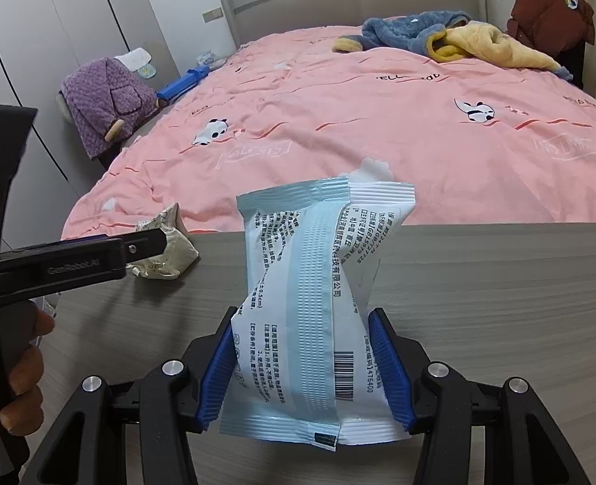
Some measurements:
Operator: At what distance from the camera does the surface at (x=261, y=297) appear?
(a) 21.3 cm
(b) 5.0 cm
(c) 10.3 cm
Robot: c
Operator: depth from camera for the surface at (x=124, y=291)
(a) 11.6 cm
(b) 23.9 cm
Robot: b
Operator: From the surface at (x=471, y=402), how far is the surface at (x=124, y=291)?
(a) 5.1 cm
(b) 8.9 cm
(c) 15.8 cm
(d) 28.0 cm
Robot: d
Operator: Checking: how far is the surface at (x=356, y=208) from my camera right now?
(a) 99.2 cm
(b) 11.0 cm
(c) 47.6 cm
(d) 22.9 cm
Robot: b
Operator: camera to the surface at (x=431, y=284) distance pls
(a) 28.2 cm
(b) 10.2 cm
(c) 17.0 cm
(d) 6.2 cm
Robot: c
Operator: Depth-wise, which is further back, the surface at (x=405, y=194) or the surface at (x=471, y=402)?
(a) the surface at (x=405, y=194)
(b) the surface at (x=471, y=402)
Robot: a
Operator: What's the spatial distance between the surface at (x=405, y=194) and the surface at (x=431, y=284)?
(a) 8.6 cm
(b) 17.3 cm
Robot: a
